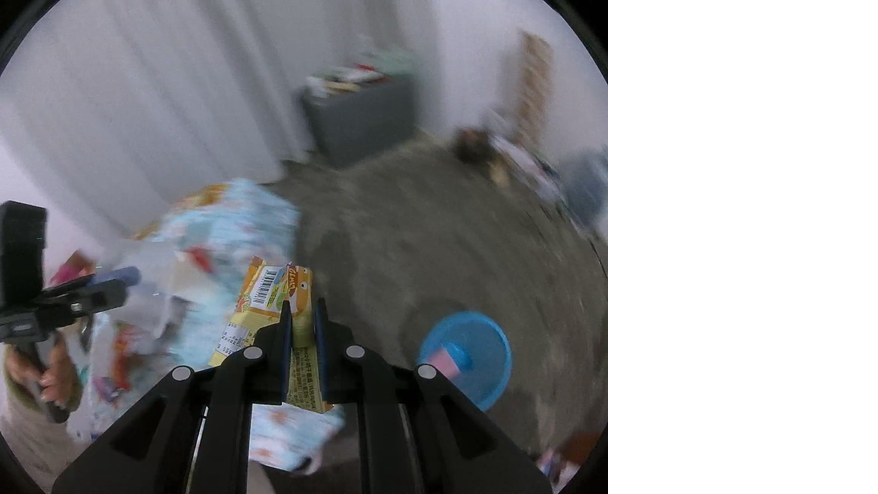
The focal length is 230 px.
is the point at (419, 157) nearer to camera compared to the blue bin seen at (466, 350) No
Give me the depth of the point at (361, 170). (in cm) 114.7cm
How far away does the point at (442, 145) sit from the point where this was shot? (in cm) 107.1cm
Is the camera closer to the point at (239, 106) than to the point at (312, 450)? No
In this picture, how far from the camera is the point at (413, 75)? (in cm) 86.2cm
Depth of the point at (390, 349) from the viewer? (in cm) 67.2cm
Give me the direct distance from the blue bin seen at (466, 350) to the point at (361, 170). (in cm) 96.2cm
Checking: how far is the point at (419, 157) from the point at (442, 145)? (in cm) 20.7cm
